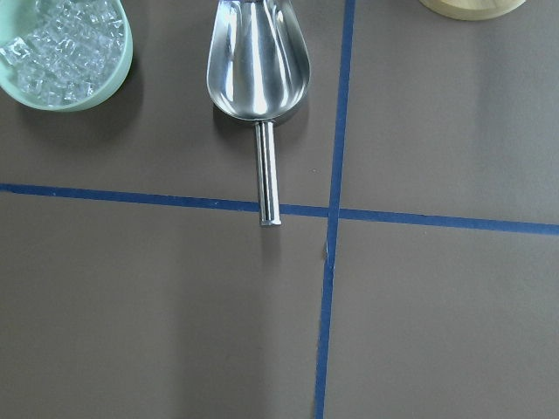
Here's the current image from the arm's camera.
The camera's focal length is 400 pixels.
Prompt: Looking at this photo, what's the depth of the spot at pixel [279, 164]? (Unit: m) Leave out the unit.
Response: 0.407

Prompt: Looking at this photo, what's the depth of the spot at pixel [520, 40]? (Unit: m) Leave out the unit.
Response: 0.402

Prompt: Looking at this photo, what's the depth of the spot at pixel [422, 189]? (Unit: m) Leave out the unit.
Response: 0.399

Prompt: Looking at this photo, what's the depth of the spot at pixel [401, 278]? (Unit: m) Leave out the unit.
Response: 0.395

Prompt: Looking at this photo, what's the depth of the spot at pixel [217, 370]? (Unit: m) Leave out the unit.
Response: 0.399

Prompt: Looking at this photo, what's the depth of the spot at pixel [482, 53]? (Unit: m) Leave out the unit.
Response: 0.403

